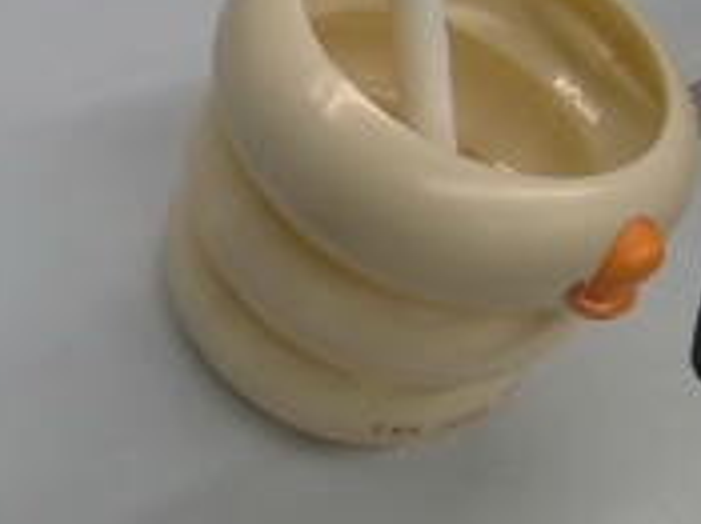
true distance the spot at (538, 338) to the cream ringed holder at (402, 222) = 4.9 centimetres
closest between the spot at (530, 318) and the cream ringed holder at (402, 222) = The cream ringed holder at (402, 222)
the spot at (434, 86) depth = 19.7 centimetres
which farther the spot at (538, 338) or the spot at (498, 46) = The spot at (498, 46)
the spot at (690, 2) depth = 40.2 centimetres
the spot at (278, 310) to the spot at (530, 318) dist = 5.1 centimetres
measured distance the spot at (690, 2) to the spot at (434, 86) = 25.6 centimetres
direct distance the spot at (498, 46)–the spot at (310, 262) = 8.9 centimetres
